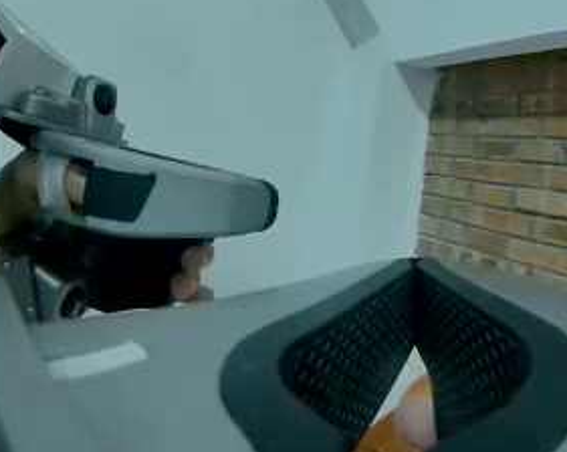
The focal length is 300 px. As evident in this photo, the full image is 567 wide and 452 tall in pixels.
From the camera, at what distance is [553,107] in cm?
43.4

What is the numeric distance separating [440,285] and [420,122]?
83.1 cm

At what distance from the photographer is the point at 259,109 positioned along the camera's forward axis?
30.86 inches

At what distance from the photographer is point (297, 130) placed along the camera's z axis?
2.698 feet

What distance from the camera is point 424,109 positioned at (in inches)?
30.50

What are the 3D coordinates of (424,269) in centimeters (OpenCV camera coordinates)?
(4.5, 1.7, 9.8)

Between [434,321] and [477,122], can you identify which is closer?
[434,321]

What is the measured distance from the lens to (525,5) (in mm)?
340

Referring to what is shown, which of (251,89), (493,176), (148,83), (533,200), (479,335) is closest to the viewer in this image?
(479,335)

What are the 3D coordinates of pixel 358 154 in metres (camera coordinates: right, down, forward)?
(0.191, -0.186, 0.794)

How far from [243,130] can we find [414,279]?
29.39 inches

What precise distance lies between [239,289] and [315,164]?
1.234 feet

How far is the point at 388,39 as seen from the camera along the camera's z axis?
0.680m

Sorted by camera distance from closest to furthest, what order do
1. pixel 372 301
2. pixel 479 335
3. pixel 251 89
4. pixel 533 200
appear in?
1. pixel 479 335
2. pixel 372 301
3. pixel 533 200
4. pixel 251 89

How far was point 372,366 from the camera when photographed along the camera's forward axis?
9.9cm

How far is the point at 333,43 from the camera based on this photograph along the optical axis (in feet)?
2.564

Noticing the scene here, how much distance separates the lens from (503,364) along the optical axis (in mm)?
66

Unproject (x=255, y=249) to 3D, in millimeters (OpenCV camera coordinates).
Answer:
(-63, 52, 750)

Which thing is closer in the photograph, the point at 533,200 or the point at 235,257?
the point at 533,200

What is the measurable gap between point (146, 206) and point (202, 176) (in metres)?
0.026

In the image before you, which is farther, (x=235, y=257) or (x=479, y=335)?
(x=235, y=257)

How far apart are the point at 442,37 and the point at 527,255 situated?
0.568 meters

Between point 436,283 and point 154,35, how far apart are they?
818mm
